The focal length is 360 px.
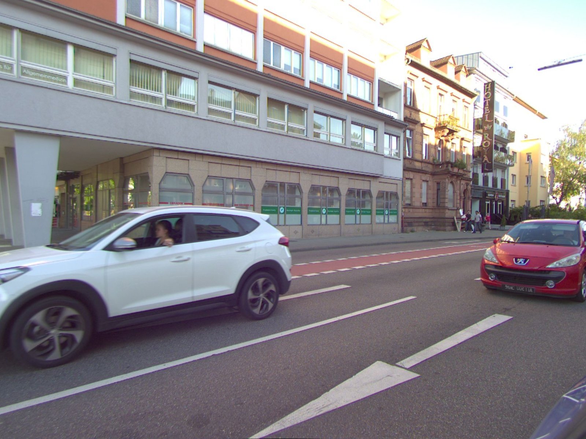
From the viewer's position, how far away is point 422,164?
2994cm

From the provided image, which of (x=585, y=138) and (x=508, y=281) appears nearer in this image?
(x=508, y=281)

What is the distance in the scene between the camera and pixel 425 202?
103 feet

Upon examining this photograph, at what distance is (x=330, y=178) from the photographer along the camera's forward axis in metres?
22.4

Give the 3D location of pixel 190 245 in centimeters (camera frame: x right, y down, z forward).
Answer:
(-135, 33, 473)

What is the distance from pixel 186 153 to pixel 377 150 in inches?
546

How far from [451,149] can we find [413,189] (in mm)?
7431

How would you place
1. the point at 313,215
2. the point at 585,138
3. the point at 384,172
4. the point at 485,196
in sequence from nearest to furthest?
1. the point at 313,215
2. the point at 384,172
3. the point at 485,196
4. the point at 585,138

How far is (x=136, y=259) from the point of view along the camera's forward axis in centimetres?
423

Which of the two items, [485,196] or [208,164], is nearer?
[208,164]

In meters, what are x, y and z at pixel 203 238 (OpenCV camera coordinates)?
(-1.22, 0.25, 4.89)

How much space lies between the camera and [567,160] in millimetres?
49764

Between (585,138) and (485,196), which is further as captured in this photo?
(585,138)

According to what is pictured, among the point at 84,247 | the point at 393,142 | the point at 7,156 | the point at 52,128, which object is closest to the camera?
the point at 84,247

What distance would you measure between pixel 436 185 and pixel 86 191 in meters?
26.8

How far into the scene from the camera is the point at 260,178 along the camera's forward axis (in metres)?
18.6

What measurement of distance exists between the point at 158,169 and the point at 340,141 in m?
11.7

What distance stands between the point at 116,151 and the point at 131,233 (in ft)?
44.7

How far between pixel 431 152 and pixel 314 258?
2200 centimetres

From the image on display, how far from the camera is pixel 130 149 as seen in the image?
15.6m

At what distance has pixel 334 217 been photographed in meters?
22.8

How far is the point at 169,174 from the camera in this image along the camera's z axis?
50.4 feet

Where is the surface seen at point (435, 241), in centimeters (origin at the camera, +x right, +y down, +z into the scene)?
(845, 126, 2183)
